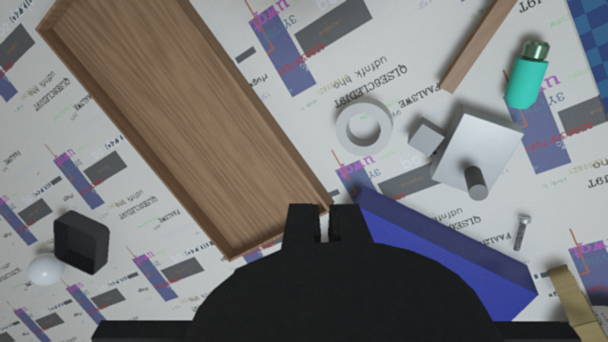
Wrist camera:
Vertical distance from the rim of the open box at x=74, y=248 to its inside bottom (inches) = 0.9
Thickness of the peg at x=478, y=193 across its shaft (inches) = 0.6
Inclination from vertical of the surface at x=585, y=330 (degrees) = 89
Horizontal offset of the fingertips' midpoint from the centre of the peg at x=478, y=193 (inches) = 4.4
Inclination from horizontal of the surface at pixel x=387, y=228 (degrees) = 0
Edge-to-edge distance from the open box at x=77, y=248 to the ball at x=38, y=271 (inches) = 0.6
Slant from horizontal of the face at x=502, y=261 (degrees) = 90
